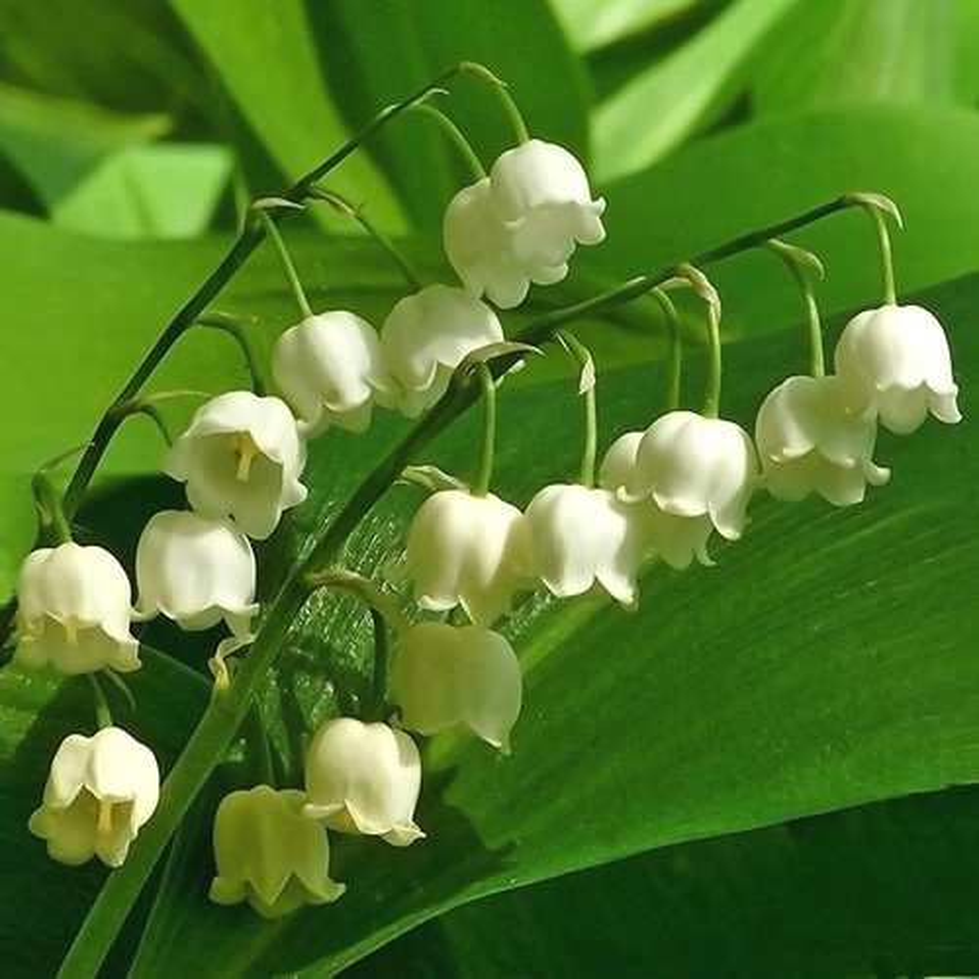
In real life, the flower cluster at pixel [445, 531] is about 6.7 centimetres long.
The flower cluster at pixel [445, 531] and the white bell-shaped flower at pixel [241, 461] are 1.4 centimetres apart.
